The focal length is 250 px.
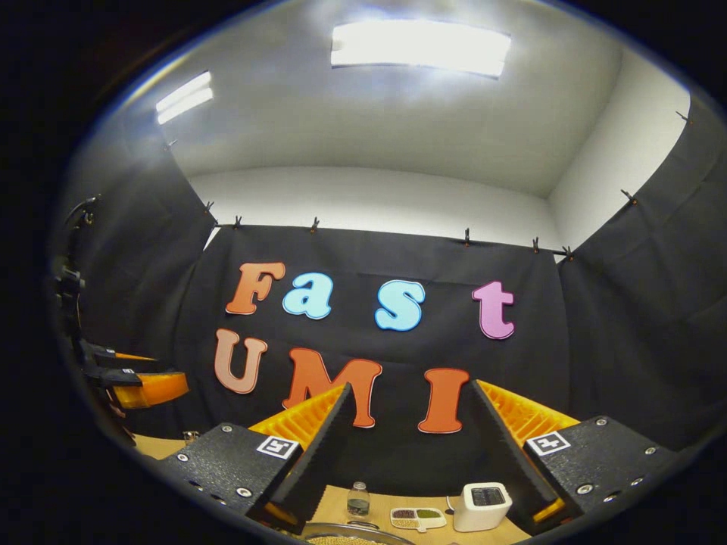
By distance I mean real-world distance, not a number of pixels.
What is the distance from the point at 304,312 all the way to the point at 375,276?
32.6 cm

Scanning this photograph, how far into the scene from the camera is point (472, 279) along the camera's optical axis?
928 millimetres

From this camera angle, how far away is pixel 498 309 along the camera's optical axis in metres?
0.83

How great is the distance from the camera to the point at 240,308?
0.97m

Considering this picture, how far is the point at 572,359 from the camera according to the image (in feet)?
2.19

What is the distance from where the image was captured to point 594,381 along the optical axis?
19.92 inches

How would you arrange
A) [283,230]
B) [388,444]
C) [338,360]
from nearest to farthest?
1. [388,444]
2. [338,360]
3. [283,230]

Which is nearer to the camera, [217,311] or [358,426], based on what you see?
[358,426]

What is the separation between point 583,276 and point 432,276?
2.243ft

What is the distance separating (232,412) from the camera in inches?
28.80

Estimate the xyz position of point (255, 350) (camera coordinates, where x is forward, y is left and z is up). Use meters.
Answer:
(0.866, 0.433, -0.325)

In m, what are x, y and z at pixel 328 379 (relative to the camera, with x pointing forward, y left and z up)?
(0.782, 0.133, -0.411)

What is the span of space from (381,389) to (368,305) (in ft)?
1.16

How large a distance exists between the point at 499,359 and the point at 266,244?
1190 mm

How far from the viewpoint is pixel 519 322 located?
2.595 ft

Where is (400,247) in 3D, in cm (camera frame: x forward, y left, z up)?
(108.3, -16.3, 12.9)

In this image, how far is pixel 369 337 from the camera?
0.85 metres

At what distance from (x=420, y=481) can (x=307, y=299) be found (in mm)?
886

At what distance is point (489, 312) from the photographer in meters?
0.83

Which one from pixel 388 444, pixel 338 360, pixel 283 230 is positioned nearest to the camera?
pixel 388 444

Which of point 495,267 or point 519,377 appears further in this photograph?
point 495,267

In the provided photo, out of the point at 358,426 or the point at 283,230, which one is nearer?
the point at 358,426

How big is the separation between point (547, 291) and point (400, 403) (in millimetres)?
787
